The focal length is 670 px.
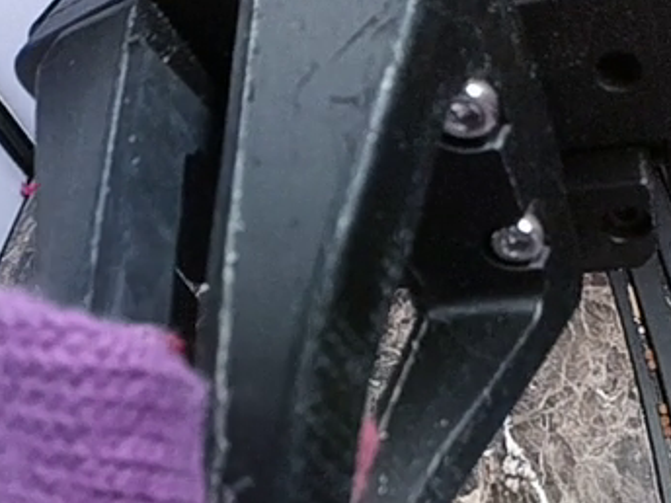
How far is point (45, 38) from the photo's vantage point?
87 millimetres

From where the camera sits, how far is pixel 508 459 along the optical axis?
431 millimetres

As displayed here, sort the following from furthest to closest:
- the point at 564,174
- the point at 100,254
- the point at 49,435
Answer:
1. the point at 564,174
2. the point at 100,254
3. the point at 49,435

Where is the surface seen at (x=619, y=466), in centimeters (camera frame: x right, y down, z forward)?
(18.9, 13.7, 39.9)

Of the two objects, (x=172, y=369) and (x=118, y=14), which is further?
(x=118, y=14)

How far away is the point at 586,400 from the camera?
440 mm

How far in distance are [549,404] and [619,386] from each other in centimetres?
5.2

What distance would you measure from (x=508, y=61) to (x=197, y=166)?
0.04m

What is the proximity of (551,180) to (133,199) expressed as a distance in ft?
0.17

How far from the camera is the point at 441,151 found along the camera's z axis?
7.3 cm

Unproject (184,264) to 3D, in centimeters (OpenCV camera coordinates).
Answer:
(-1.6, 0.1, 6.8)

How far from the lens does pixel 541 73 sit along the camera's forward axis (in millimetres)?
86

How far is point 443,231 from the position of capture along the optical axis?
8.2 cm

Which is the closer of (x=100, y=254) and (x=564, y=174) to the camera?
(x=100, y=254)

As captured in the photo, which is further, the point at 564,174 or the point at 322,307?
the point at 564,174

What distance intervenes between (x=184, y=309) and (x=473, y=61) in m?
0.04

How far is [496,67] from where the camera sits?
0.07m

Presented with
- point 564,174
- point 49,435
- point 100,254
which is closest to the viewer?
point 49,435

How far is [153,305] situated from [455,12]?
0.04m

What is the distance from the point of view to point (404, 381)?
8.1 cm

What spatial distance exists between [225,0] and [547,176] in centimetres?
4.5

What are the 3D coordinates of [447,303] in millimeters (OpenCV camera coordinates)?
(15, 7, 89)

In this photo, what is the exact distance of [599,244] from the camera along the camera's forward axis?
3.89 inches
